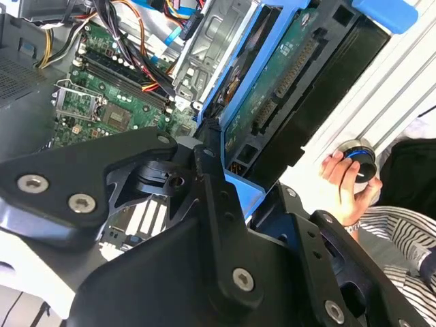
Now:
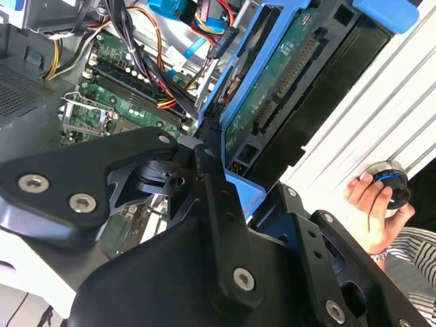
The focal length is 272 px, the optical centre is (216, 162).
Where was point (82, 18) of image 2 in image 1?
[70, 10]
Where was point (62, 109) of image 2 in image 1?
[55, 95]
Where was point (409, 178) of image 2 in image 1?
[376, 154]
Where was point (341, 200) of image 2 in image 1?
[316, 177]
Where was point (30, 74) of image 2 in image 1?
[24, 63]
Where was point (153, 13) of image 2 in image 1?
[136, 5]
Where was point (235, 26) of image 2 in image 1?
[203, 12]
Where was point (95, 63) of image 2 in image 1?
[84, 51]
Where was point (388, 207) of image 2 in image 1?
[357, 180]
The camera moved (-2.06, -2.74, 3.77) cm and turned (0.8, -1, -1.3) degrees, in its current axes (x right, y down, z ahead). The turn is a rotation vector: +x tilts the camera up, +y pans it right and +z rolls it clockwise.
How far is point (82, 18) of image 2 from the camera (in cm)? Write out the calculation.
In image 1: (70, 10)
Lens distortion: small
Without the rotation = (70, 10) rotated by (-0.8, 1, 1.3) degrees = (81, 13)
Parallax in y = 13 − 18 = -5 px, too small to triangulate
Estimated depth ≈ 27.5 cm
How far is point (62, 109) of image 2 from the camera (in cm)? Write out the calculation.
In image 1: (55, 95)
Lens distortion: small
Without the rotation = (55, 95) rotated by (-0.8, 1, 1.3) degrees = (63, 96)
Parallax in y = 96 − 109 = -13 px
Pixels from centre = 96 − 162 = -66 px
Depth = (focal length × move down − pixels from centre × move ahead) / parallax = (272 × (-2.74) − (-66) × 3.77) / (-13) = (-745.28 − (-248.82)) / (-13) = -496.46 / (-13) = 38.2 cm
